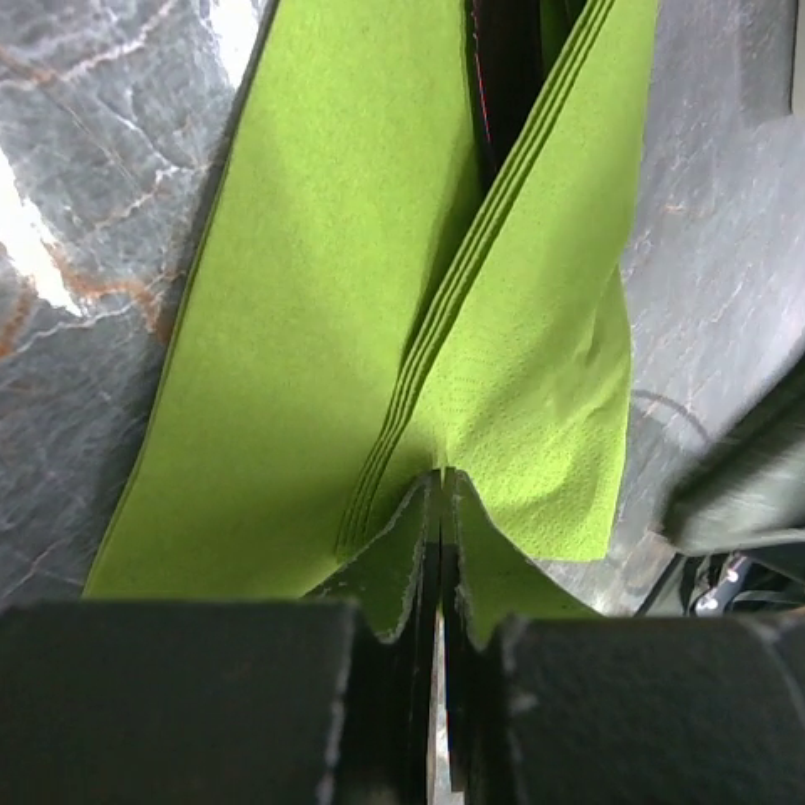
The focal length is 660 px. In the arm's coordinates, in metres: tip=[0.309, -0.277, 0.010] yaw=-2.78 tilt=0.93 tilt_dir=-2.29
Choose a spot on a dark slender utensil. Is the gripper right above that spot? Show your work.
Dark slender utensil: at (493, 93)
Going straight down, the gripper lands at: (426, 479)
Error right in the image ≈ 0.016 m
Error up in the image ≈ 0.080 m
Image right, in the arm's axes = (cos(yaw), sin(yaw)) = (cos(-2.78), sin(-2.78)) = (-0.935, -0.354)
Image up, in the arm's axes = (-sin(yaw), cos(yaw)) = (0.354, -0.935)
Move = error right × image right + error up × image up = 0.016 × (-0.935, -0.354) + 0.080 × (0.354, -0.935) = (0.013, -0.080) m
Goal = tip + move = (0.309, -0.277) + (0.013, -0.080) = (0.322, -0.357) m
Distance to move = √(0.013² + (-0.080)²) = 0.081 m
Lined up (within 0.02 m)? 0.081 ≥ 0.02, so no
